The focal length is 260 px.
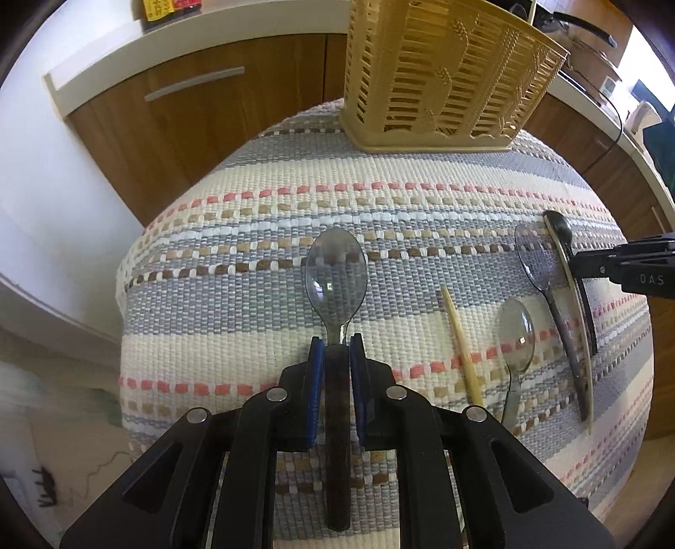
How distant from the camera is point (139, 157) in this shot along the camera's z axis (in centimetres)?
30.0

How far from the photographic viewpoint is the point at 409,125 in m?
0.169

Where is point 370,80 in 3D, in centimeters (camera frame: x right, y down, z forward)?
(2.2, -13.1, 13.2)

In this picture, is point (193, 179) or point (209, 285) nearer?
point (209, 285)

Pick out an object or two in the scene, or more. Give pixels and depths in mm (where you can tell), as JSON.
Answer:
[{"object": "chopstick", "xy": [460, 346], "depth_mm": 133}, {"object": "striped mat", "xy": [236, 262], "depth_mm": 147}, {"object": "beige utensil basket", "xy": [447, 72], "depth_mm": 121}, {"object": "clear spoon", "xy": [336, 270]}]

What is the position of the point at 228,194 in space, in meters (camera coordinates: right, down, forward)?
(-0.077, -0.061, 0.166)

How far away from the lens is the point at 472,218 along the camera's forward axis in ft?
0.558

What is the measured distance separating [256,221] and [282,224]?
0.017m

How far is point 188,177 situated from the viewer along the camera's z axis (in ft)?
1.245

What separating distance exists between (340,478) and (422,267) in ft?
0.412

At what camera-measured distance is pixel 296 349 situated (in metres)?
0.131

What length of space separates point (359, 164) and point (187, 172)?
347mm

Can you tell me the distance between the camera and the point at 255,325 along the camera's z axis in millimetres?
134

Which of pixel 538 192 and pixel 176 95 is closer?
pixel 538 192

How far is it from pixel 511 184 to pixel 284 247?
0.211 meters

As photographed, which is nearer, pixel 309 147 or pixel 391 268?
pixel 391 268

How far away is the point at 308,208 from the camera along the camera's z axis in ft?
0.538

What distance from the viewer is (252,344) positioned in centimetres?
13.0
